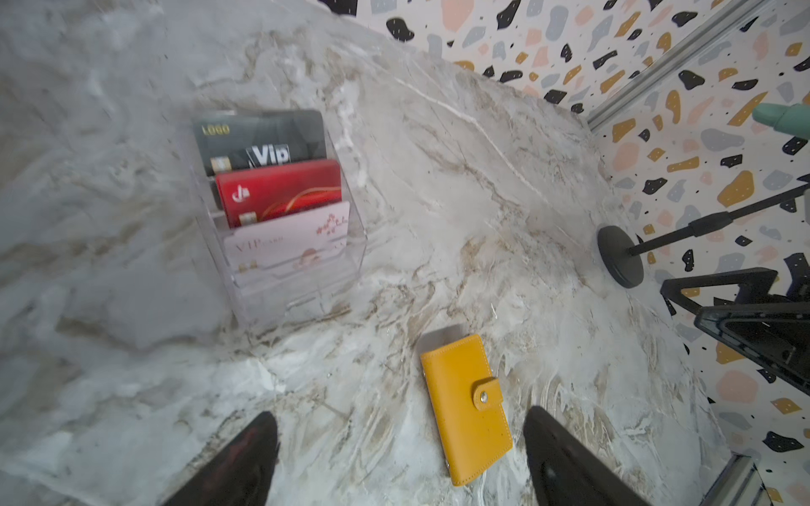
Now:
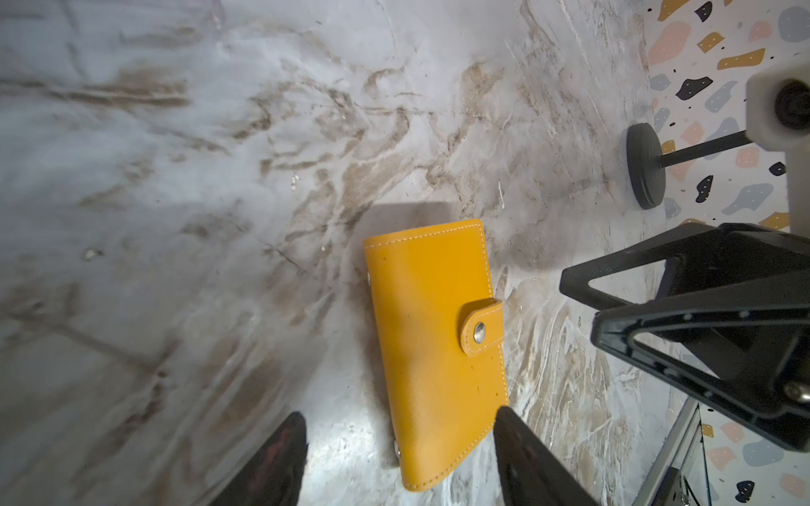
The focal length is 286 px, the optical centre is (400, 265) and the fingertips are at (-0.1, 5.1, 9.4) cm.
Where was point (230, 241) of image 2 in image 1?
[367, 363]
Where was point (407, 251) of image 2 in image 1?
[441, 358]
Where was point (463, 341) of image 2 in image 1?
[475, 402]
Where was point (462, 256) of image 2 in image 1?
[469, 356]
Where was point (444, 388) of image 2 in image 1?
[468, 428]
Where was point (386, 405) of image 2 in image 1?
[439, 440]
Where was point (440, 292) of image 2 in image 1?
[459, 376]
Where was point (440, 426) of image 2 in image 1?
[468, 449]
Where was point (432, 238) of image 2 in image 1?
[452, 349]
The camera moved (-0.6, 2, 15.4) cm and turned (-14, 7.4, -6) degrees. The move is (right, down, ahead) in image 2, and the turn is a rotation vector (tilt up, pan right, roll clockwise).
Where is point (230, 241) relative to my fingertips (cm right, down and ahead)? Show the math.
Same point in image 1: (367, 363)
Lens distortion: small
Without the rotation = (367, 363) rotated by (14, -7.4, 6) degrees = (325, 285)
Parallax in x = 325 - 230 = 95 px
Pixels from centre = 325 - 400 = -75 px
Depth = (focal length * move right - pixels from centre * move ahead) / parallax = (286 * (-0.6) - (-75) * 15.4) / 95 = (-171.6 - (-1155)) / 95 = 983.4 / 95 = 10.4 cm
Right of the camera = (x - centre x) * depth / focal length = (230 - 400) * 10.4 / 286 = -6.2 cm
Down from the camera = (y - centre y) * depth / focal length = (241 - 265) * 10.4 / 286 = -0.9 cm
Offset = (right, down, depth) - fingertips = (-6.2, -0.9, 10.4) - (-0.1, 5.1, 9.4) = (-6.1, -6.0, 1.0) cm
If I closed now, would that point be between the fingertips? no
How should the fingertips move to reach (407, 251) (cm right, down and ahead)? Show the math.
Same point in image 1: (441, 358)
Lens distortion: small, but non-square pixels can throw off triangulation
Depth ~ 12.1 cm
Right of the camera = (x - centre x) * depth / focal length = (407 - 400) * 12.1 / 286 = 0.3 cm
Down from the camera = (y - centre y) * depth / focal length = (251 - 265) * 12.1 / 286 = -0.6 cm
Offset = (right, down, depth) - fingertips = (0.3, -0.6, 12.1) - (-0.1, 5.1, 9.4) = (0.4, -5.7, 2.7) cm
If I closed now, would that point be between the fingertips? no
